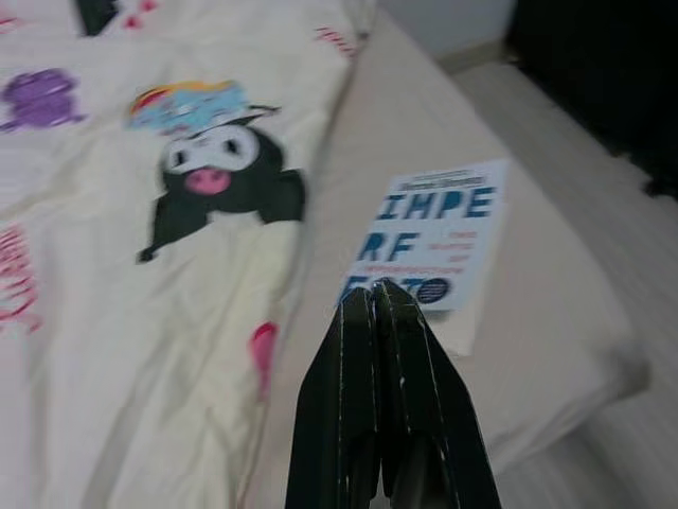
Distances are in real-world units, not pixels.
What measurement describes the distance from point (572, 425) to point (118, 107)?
638 mm

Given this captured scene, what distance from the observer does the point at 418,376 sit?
7.3 centimetres

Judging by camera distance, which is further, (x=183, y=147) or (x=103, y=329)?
(x=183, y=147)

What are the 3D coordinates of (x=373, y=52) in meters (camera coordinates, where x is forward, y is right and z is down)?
(0.682, 0.042, -0.324)

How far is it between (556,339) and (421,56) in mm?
468

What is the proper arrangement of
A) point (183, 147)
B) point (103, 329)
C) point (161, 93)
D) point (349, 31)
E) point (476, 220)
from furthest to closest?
point (349, 31) > point (161, 93) > point (183, 147) > point (476, 220) > point (103, 329)

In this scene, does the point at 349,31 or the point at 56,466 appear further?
the point at 349,31

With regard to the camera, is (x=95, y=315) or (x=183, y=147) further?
(x=183, y=147)

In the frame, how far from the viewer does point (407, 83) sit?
2.108 ft

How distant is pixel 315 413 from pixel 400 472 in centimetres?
1.6

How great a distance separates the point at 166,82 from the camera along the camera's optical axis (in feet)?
1.88

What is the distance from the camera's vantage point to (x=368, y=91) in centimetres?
63.6

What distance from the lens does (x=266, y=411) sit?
39.2cm

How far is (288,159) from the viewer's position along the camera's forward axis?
0.49 meters

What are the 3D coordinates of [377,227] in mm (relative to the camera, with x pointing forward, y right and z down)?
(502, 36, -36)

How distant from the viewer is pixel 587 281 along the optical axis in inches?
18.71

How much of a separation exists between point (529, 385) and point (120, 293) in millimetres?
391

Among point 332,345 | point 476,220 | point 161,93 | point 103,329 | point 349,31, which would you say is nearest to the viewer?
point 332,345

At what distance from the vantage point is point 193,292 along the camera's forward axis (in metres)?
0.40

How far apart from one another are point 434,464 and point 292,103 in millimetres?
533

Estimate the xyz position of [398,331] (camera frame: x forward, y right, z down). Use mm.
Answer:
(81, 10, 13)

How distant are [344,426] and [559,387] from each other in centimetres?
42.4

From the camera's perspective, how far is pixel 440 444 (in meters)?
0.06
